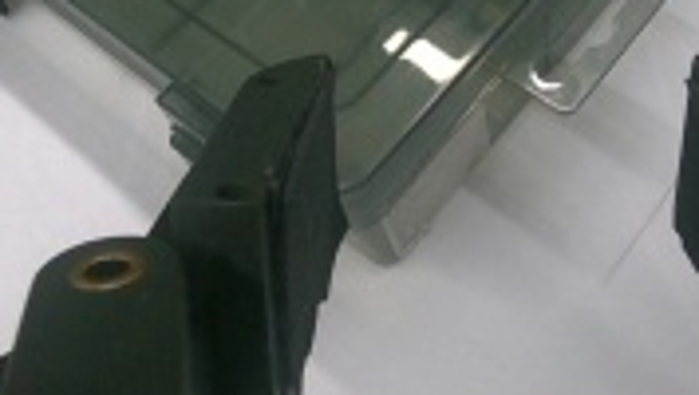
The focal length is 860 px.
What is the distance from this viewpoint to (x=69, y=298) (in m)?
0.073

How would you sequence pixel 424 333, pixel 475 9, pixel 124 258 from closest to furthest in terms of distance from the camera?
1. pixel 124 258
2. pixel 475 9
3. pixel 424 333

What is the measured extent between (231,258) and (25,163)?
6.79 inches

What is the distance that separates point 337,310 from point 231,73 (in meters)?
0.059

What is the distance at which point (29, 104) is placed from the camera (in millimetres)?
243

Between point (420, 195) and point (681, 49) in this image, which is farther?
point (681, 49)

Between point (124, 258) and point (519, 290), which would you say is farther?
point (519, 290)

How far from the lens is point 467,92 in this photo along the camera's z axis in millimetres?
171

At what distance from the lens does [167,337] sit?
0.068 metres

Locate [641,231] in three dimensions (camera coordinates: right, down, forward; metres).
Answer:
(0.067, 0.008, 0.191)

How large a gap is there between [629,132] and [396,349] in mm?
75

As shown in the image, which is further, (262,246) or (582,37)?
(582,37)

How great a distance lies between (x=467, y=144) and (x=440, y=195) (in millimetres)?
14

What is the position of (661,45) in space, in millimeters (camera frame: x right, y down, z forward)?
(79, -38, 208)

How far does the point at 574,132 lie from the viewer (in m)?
0.204

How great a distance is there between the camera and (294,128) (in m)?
0.091

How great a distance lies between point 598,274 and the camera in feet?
0.619

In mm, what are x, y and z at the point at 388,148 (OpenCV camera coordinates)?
(8, -10, 166)

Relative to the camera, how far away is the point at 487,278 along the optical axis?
194 millimetres

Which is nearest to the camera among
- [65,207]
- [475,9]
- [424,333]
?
[475,9]

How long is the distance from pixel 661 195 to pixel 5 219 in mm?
163

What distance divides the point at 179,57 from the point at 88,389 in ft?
0.430

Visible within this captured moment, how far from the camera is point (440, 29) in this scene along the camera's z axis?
0.173 m
